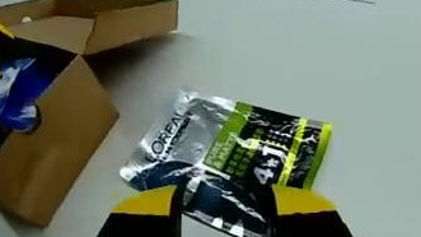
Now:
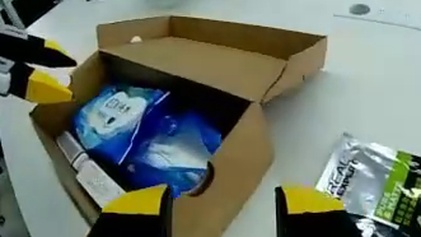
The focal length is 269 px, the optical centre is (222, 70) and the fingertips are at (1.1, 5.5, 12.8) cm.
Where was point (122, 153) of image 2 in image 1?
out of view
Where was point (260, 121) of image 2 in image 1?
[86, 72]
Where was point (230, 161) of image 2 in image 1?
[58, 105]
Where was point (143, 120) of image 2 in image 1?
[13, 84]
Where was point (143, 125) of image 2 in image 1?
[12, 88]
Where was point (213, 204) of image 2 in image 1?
[49, 144]
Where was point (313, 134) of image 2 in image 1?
[159, 90]
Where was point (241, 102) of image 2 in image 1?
[71, 56]
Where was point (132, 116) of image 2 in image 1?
[10, 84]
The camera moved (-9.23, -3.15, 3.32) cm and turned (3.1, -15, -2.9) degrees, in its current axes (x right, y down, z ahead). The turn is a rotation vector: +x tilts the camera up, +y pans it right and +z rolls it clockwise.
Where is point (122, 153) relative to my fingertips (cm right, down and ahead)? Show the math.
Same point in image 1: out of view, so can't triangulate
Estimated depth ≈ 24.9 cm
Right of the camera ≈ -10.1 cm
Down from the camera ≈ 8.4 cm
Offset = (right, down, depth) - fingertips = (-10.1, 8.4, 24.9) - (1.1, 5.5, 12.8) = (-11.2, 2.9, 12.1) cm
Between the fingers? no
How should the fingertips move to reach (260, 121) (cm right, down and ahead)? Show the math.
Same point in image 1: (86, 72)
Lens distortion: too large to triangulate
Estimated depth ≈ 21.4 cm
Right of the camera = (x - centre x) * depth / focal length = (260 - 222) * 21.4 / 269 = 3.0 cm
Down from the camera = (y - centre y) * depth / focal length = (121 - 70) * 21.4 / 269 = 4.1 cm
Offset = (right, down, depth) - fingertips = (3.0, 4.1, 21.4) - (1.1, 5.5, 12.8) = (1.9, -1.4, 8.6) cm
Between the fingers? no
